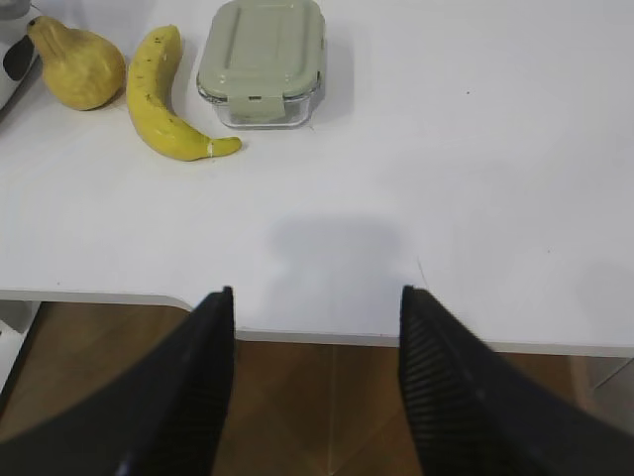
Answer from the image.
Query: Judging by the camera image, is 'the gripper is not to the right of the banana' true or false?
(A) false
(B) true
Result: (A) false
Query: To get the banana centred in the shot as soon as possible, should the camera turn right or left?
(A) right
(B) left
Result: (B) left
